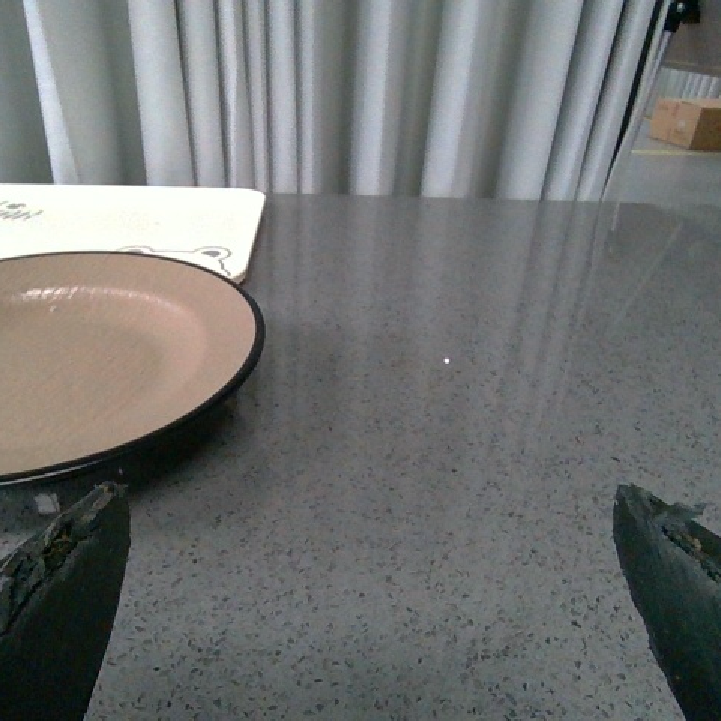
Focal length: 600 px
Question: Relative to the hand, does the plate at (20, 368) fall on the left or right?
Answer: left

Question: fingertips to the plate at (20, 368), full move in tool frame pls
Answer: left: 16.4 centimetres, down: 9.0 centimetres, forward: 20.0 centimetres

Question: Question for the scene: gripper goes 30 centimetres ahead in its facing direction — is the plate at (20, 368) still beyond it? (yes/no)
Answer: no

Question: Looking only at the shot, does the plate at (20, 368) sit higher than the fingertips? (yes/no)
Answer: yes

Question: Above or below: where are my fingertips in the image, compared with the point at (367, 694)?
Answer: above

